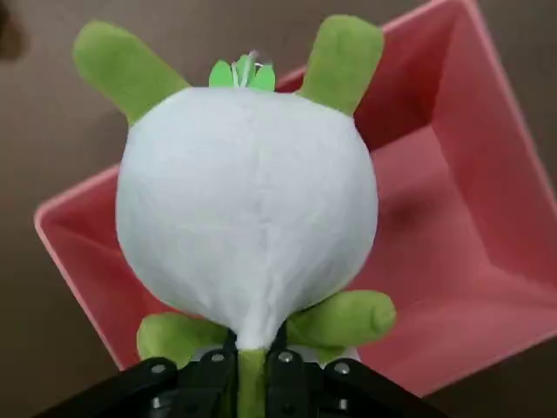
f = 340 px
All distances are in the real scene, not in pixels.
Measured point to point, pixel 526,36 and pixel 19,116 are forty-eight centimetres apart.
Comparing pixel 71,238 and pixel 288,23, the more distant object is pixel 288,23.
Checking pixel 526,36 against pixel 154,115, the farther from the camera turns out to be pixel 526,36.
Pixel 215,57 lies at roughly thirty-one centimetres from the camera.
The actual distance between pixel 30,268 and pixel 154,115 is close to twenty-nine centimetres.
